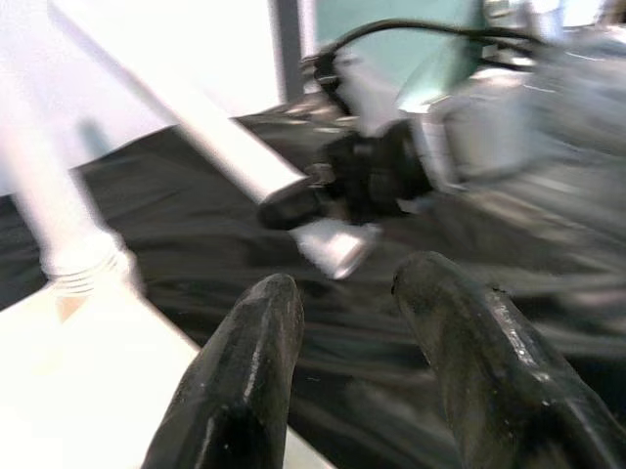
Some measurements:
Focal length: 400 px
From the camera's point of view, which is nearer: the spot at (491, 121) or the spot at (349, 257)?
The spot at (491, 121).
i need the depth for the spot at (462, 380)
6.9 cm.
Work out how far the spot at (436, 187) is from the camera's viewpoint.
22.6 cm.
Which has more distance from the camera: the spot at (268, 346) or the spot at (345, 309)?
The spot at (345, 309).
